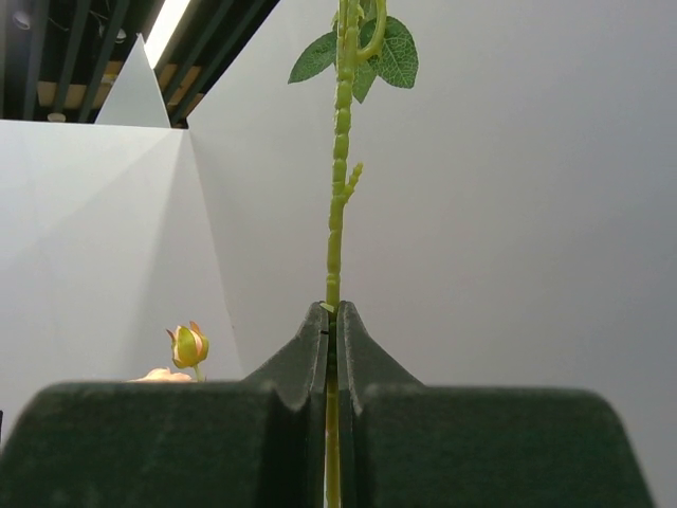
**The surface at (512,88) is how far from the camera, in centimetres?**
38 centimeters

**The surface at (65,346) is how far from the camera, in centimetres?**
67 centimeters

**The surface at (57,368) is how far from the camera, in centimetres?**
66 centimeters

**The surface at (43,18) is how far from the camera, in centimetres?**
204 centimeters

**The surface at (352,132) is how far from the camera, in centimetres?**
54 centimeters

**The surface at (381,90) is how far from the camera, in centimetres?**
50 centimeters

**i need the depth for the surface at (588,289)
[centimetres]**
35 centimeters

